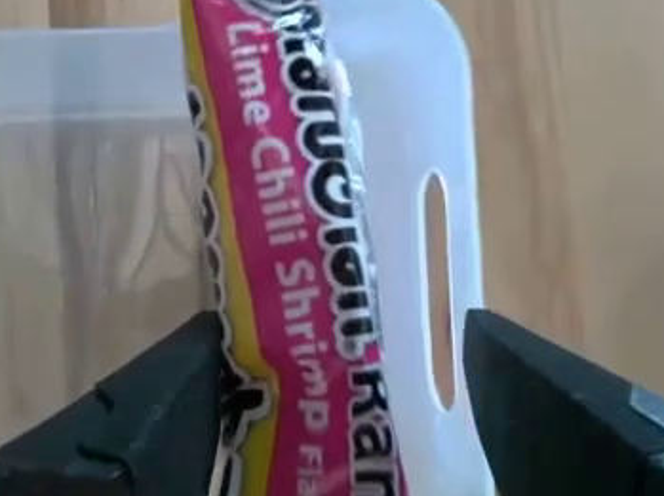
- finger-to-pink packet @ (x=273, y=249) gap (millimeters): 28
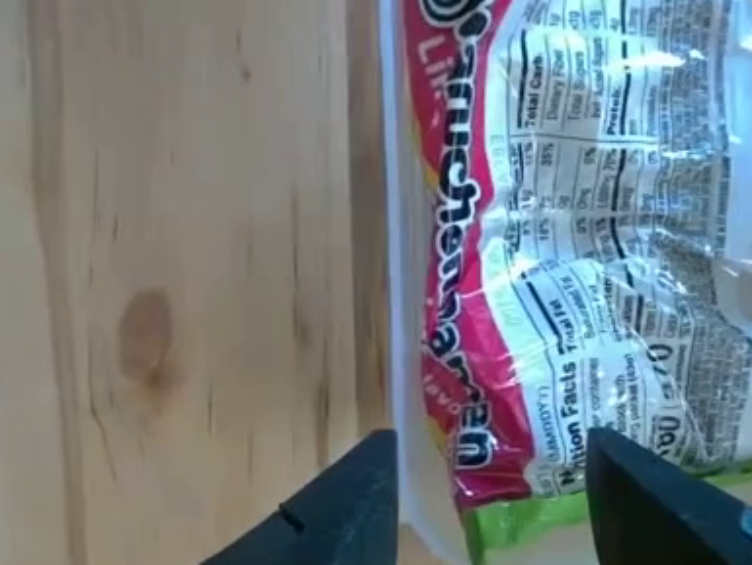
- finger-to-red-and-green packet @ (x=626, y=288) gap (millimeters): 46
